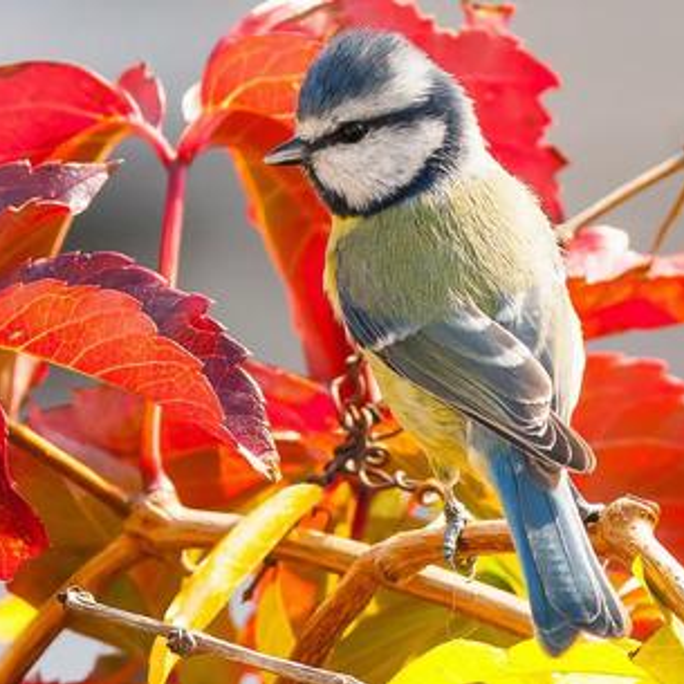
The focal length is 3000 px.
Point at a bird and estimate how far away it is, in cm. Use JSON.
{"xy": [454, 308], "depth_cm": 54.6}
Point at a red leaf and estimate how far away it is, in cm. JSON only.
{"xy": [126, 342], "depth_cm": 44.5}
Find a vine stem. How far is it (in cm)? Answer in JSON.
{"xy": [171, 274], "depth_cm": 50.0}
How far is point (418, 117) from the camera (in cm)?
58.6
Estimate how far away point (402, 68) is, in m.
0.555
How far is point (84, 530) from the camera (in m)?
0.502
